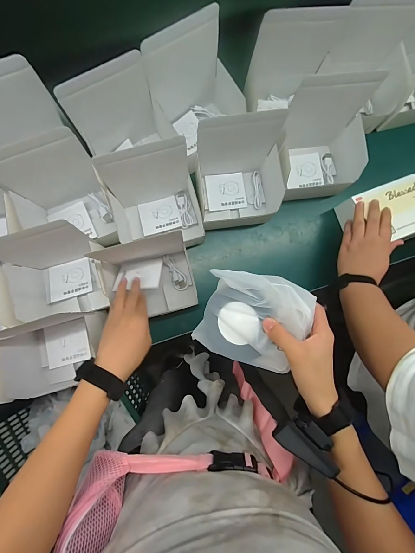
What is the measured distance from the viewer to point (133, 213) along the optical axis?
1.921 feet

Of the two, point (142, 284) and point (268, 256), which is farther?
point (268, 256)

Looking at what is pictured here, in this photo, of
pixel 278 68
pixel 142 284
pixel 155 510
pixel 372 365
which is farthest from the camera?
pixel 278 68

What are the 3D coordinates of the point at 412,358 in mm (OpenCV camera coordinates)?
(237, 94, 317)

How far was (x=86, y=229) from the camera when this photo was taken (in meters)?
0.560

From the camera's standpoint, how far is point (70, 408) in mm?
339

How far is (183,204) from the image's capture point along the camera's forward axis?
0.581 metres

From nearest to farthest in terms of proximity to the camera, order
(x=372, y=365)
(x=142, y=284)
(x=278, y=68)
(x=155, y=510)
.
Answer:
(x=155, y=510) → (x=372, y=365) → (x=142, y=284) → (x=278, y=68)

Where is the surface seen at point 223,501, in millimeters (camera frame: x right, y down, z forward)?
(16, 228, 279)

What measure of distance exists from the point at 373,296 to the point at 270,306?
21.9 centimetres

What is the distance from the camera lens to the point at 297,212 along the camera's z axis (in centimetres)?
61.4

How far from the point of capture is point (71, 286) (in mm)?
553

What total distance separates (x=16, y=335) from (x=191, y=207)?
0.408m

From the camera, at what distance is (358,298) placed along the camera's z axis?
1.500 feet

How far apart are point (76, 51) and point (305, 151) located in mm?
635

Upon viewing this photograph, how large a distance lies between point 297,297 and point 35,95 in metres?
0.525

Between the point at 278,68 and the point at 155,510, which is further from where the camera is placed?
the point at 278,68

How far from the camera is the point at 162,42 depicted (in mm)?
423

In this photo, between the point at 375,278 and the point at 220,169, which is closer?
the point at 375,278

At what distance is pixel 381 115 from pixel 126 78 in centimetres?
51.1

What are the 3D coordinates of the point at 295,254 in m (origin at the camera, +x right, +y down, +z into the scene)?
(0.194, -0.049, 0.610)

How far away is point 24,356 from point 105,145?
42.9 centimetres

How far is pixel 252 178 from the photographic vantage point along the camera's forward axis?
0.594 m
